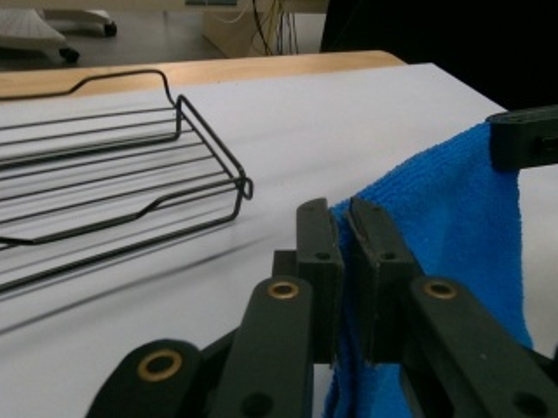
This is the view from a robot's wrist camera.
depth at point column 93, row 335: 20 centimeters
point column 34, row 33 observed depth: 148 centimeters
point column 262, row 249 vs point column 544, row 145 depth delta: 10 centimeters
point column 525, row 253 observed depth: 32 centimeters
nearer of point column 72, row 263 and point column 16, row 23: point column 72, row 263
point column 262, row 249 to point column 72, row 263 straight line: 12 centimeters
